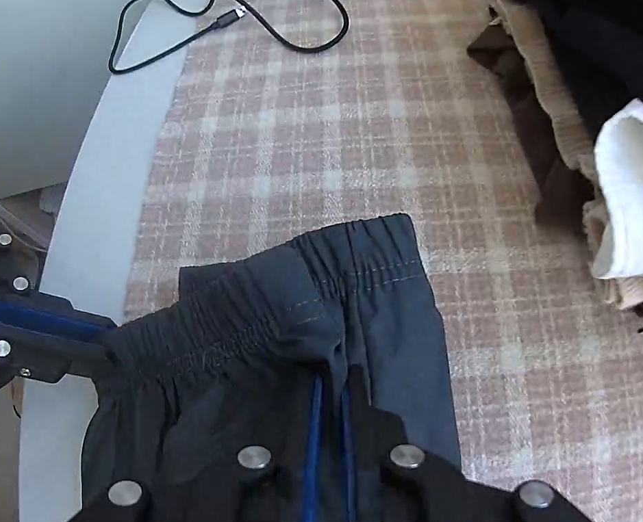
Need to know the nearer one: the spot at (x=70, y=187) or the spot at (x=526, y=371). The spot at (x=526, y=371).
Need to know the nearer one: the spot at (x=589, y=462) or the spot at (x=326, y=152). The spot at (x=589, y=462).
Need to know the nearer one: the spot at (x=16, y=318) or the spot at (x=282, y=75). The spot at (x=16, y=318).
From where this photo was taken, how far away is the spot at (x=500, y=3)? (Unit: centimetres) 19.1 cm.
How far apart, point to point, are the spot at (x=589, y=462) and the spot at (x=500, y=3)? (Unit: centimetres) 24.0 cm.
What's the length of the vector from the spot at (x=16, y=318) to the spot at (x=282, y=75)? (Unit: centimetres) 21.0 cm.
